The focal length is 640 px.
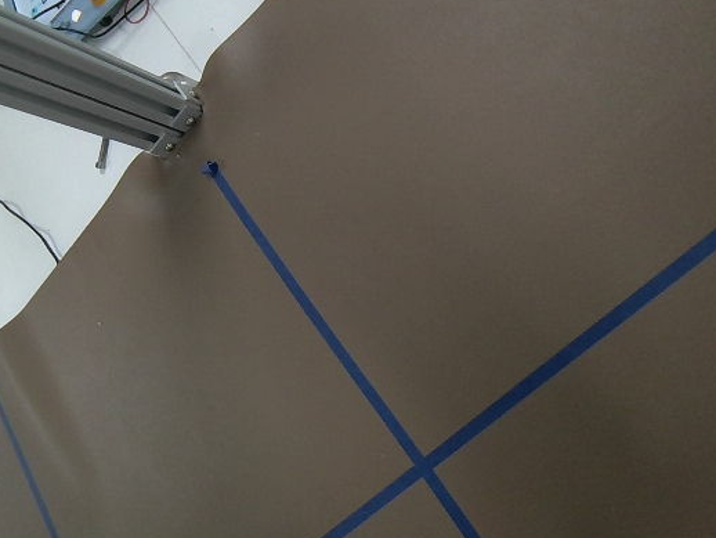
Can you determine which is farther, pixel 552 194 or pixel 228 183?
pixel 228 183

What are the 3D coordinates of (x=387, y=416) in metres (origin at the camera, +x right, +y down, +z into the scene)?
(0.023, 0.114, 0.493)

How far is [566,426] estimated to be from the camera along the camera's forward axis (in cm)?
43.3

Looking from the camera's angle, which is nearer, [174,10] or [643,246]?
[643,246]

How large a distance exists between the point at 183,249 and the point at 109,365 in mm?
150

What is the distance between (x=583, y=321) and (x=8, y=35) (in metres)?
0.437

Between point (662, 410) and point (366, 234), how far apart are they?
0.241 meters

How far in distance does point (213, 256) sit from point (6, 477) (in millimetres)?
384

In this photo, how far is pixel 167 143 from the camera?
1.968ft

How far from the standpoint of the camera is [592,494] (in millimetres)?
422

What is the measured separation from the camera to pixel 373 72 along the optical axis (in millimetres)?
521

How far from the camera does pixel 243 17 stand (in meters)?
0.720

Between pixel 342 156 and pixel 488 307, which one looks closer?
pixel 488 307

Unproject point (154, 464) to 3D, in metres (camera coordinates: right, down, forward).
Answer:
(-0.195, 0.187, 0.602)

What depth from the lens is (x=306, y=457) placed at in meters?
0.524

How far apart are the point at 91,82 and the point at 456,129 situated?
0.948 feet

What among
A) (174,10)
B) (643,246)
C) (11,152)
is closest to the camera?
(643,246)

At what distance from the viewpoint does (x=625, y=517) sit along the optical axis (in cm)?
41.2

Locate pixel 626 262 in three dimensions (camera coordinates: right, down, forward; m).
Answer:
(0.174, -0.004, 0.423)

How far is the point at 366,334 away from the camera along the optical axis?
0.506 meters

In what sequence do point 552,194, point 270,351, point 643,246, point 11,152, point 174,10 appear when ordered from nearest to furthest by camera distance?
point 643,246, point 552,194, point 270,351, point 174,10, point 11,152

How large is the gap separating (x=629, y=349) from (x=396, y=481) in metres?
0.194

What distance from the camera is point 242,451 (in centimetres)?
55.4
